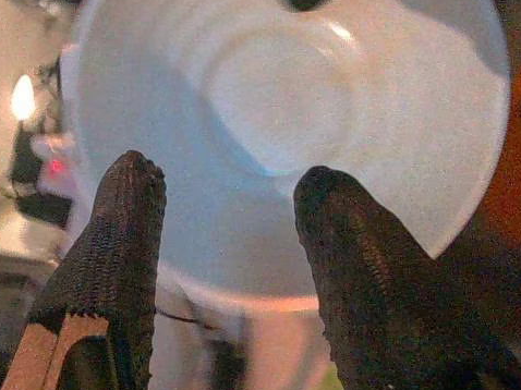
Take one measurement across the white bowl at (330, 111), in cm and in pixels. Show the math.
Physical size: about 17.1 cm
Edges: (76, 87), (503, 128)
Size in the image = sqrt((503 - 76)^2 + (128 - 87)^2) = 429 px
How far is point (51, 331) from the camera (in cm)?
6.0
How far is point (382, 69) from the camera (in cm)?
19.3
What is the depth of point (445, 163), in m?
0.18
